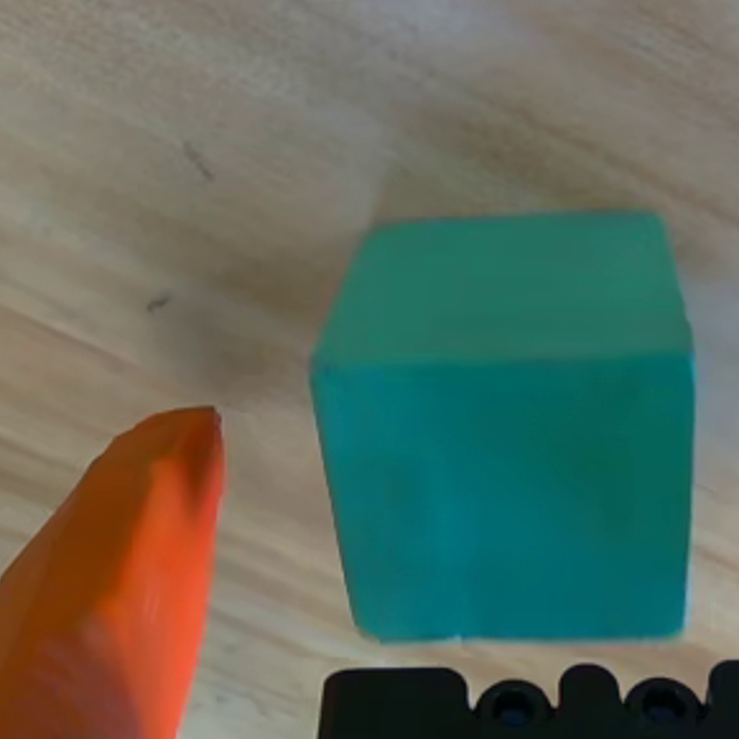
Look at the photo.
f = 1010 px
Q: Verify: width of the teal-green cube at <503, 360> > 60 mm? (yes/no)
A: No.
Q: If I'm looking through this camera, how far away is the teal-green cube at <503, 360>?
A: 0.10 m.
